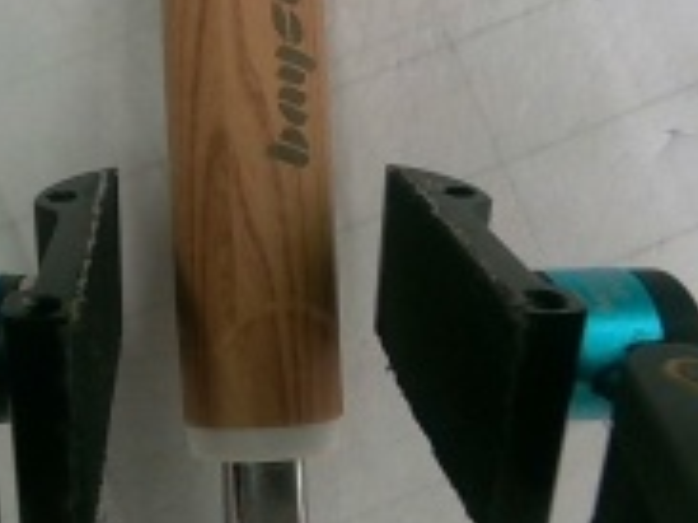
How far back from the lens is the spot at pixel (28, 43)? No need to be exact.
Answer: approximately 4 inches
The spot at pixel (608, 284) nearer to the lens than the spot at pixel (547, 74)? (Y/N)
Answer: Y
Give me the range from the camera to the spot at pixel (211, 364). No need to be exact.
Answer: approximately 3 inches
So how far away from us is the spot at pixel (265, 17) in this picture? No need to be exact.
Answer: approximately 3 inches
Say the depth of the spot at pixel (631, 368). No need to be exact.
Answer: approximately 3 inches
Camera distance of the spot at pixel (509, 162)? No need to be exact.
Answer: approximately 5 inches
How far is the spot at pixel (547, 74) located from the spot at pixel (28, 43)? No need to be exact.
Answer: approximately 3 inches
